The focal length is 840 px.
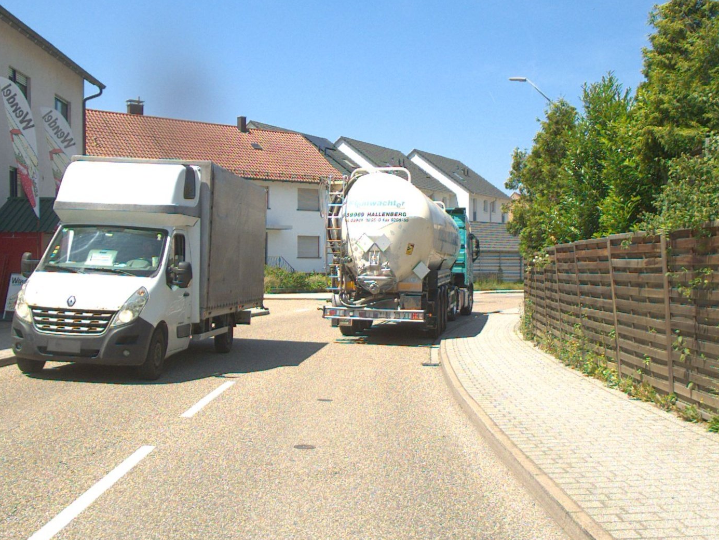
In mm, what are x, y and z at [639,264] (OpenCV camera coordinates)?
(3235, -58, 9778)

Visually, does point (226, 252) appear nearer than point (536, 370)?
No

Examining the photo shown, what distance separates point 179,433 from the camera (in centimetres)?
799

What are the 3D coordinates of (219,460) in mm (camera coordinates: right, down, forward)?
(-1165, 1515, 6943)

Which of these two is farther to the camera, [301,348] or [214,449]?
[301,348]

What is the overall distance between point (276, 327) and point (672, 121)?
13035mm

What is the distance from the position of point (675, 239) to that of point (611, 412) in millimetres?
1831

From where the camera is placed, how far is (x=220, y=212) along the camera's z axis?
549 inches

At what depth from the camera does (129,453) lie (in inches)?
279

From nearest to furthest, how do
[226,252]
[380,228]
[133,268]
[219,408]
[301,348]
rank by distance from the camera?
[219,408]
[133,268]
[226,252]
[301,348]
[380,228]

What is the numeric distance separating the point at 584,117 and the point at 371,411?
9826 mm

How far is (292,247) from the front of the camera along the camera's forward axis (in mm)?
50740

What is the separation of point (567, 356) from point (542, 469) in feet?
23.6

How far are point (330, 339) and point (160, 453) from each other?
13049 mm

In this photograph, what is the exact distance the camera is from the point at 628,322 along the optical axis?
10.4 metres

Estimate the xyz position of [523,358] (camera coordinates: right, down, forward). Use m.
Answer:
(2.81, 1.44, 14.45)

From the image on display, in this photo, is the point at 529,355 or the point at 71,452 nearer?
the point at 71,452

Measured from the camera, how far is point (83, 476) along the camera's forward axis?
247 inches

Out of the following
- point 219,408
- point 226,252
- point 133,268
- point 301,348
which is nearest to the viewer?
point 219,408

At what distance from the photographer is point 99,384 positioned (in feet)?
36.1

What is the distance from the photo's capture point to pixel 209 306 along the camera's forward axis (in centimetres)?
1375

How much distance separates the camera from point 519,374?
1228 centimetres

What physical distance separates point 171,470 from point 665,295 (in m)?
5.57
